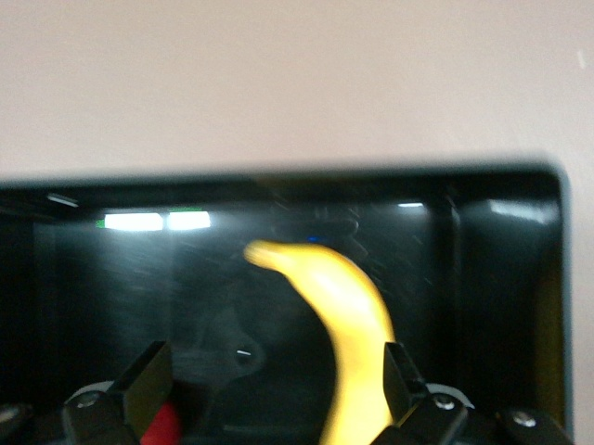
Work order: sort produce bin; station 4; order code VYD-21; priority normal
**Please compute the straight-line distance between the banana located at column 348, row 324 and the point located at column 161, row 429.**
13.5 cm

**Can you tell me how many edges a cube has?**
A cube has 12 edges.

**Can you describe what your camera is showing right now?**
I see a shiny black bin on a pale, plain surface, with a yellow banana inside it. Part of a red object shows near my left gripper finger, and lights are reflected in the bin.

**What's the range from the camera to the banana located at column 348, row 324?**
21.9 cm

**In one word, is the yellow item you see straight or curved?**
Curved

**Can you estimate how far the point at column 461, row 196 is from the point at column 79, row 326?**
28.0 cm

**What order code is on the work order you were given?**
The order code is VYD-21.

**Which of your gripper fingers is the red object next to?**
The red object is next to the left gripper finger.

